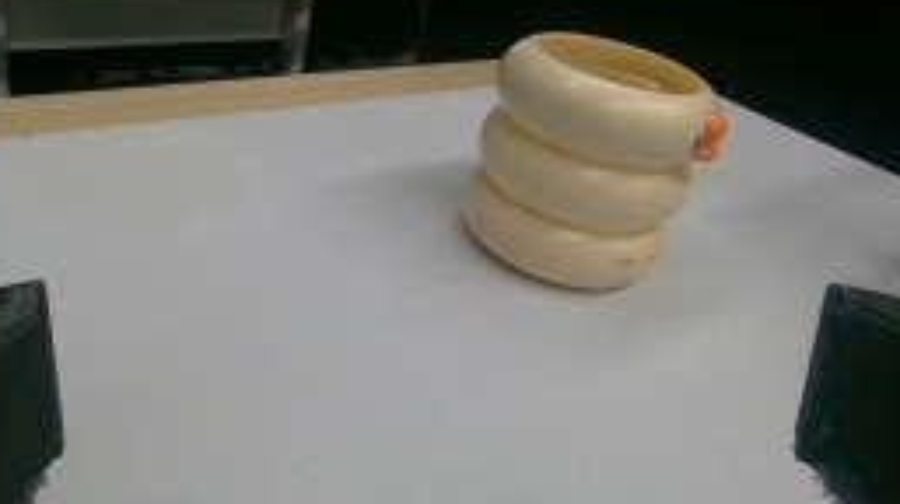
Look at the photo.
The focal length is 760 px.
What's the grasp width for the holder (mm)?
97
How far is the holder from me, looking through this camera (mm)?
329
